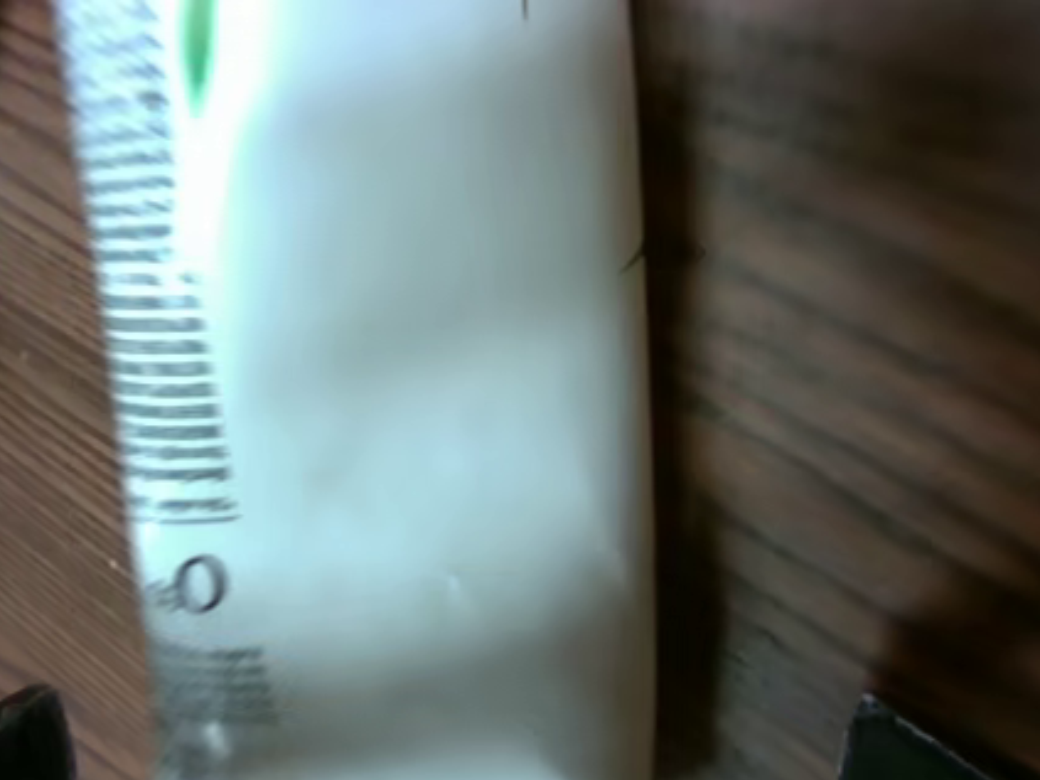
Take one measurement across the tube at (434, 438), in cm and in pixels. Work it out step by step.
Actual size ≈ 5.2 cm
Edges: (122, 448), (646, 432)
Size in pixels = √((646 - 122)² + (448 - 432)²) = 524 px
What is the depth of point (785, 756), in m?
0.107
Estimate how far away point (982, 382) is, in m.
0.085
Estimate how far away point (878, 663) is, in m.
0.098
